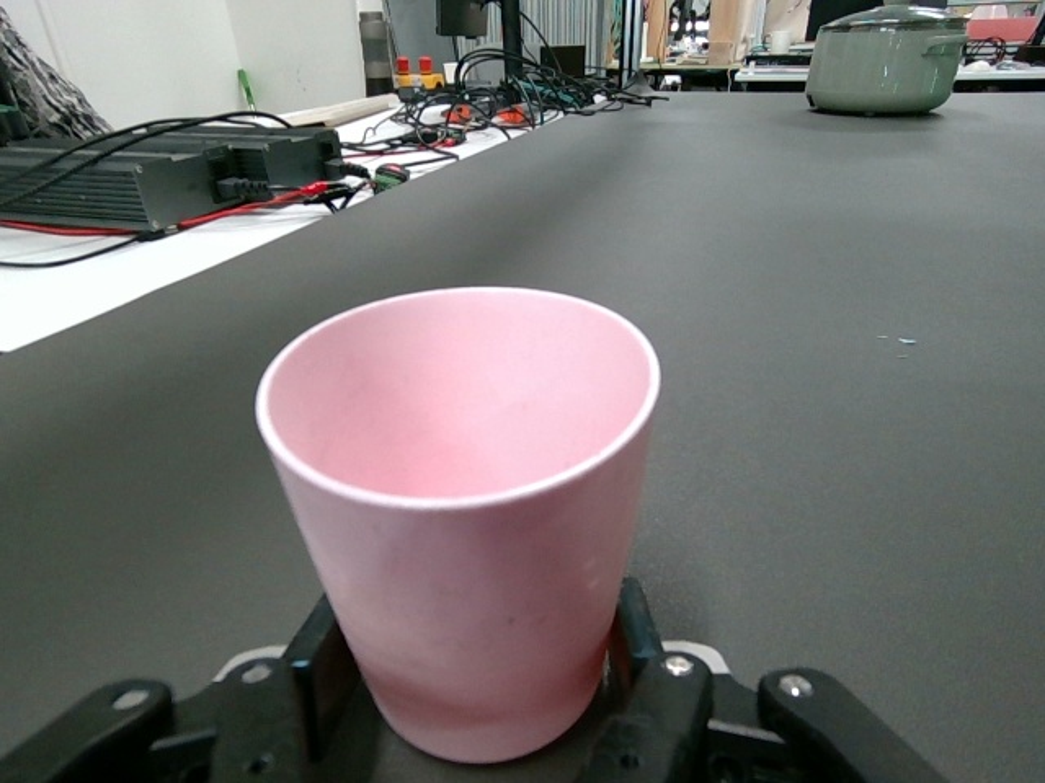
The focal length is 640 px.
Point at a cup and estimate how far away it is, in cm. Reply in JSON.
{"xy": [454, 433], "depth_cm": 15.5}
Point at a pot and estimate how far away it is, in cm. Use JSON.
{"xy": [887, 57], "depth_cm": 105.1}
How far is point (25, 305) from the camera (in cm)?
39.8
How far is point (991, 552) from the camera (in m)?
0.183
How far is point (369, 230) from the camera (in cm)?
51.1
